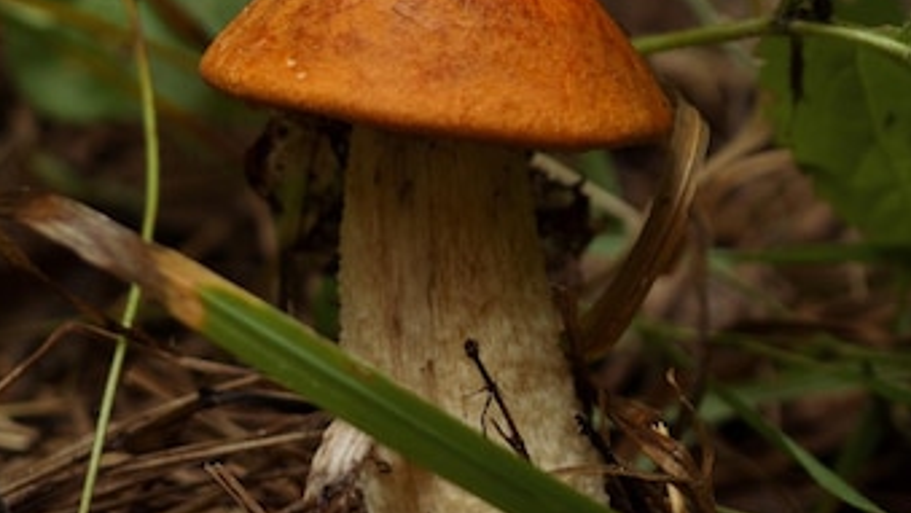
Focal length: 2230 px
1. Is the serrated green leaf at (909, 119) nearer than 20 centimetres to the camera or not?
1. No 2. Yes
1. No
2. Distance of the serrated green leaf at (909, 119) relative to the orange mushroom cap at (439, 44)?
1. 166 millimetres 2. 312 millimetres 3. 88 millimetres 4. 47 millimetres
3. 88 millimetres
